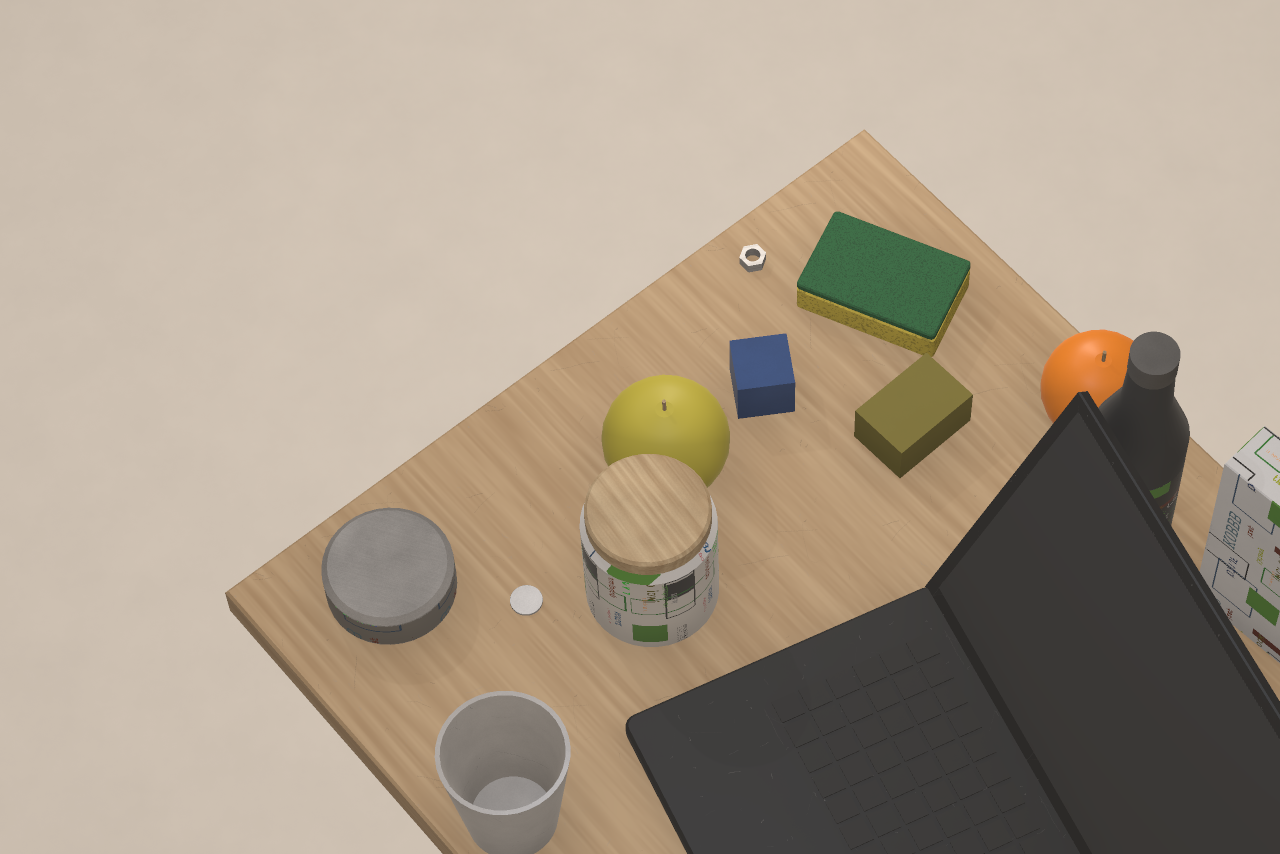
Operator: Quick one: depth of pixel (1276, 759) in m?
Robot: 2.06 m
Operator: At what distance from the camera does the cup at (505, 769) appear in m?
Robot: 2.24 m
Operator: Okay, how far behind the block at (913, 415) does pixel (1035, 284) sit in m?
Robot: 1.18 m
